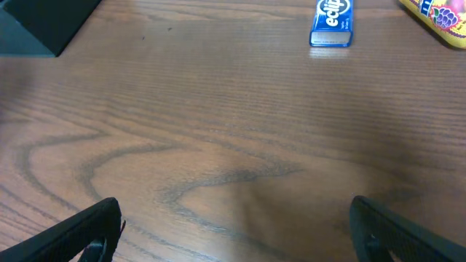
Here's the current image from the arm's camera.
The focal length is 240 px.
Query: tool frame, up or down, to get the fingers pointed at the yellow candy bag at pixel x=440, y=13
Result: up
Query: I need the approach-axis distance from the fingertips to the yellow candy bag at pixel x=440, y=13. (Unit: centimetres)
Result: 15.5 centimetres
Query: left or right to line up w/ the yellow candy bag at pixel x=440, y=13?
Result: right
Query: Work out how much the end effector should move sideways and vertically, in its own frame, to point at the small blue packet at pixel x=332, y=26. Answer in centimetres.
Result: 9.6 centimetres to the right; 6.8 centimetres up
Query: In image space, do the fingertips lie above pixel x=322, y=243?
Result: yes
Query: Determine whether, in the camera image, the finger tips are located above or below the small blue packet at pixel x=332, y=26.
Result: below
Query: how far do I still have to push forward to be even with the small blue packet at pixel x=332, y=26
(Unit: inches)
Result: 6.8 inches
